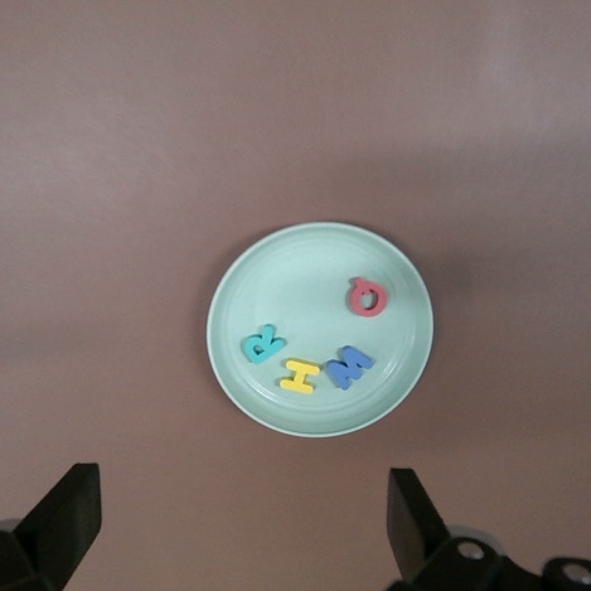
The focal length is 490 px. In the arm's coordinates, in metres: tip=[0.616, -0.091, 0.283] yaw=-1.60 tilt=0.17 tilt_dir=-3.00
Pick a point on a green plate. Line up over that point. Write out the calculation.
Green plate: at (290, 284)
Where the gripper would land: (254, 297)
Offset right in the picture ≈ 0.033 m
Offset up in the picture ≈ 0.011 m
Picture right, in the arm's axes = (cos(yaw), sin(yaw)) = (cos(-1.60), sin(-1.60)) = (-0.029, -1.000)
Picture up, in the arm's axes = (-sin(yaw), cos(yaw)) = (1.000, -0.029)
Move = offset right × picture right + offset up × picture up = 0.033 × (-0.029, -1.000) + 0.011 × (1.000, -0.029) = (0.010, -0.033) m
Target = tip + move = (0.616, -0.091) + (0.010, -0.033) = (0.626, -0.124) m
Length of the move = √(0.010² + (-0.033)²) = 0.034 m
Lined up already (within 0.02 m)? 0.034 ≥ 0.02, so no
